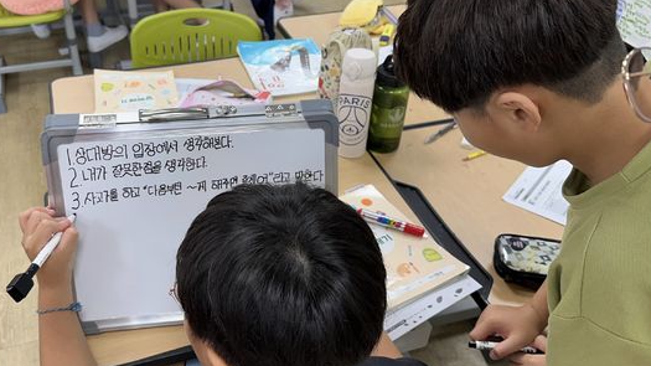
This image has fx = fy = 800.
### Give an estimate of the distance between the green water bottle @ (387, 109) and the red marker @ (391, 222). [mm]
272 mm

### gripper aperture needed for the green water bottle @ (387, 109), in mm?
66 mm

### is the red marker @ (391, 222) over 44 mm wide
No

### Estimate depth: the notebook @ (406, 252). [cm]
131 cm

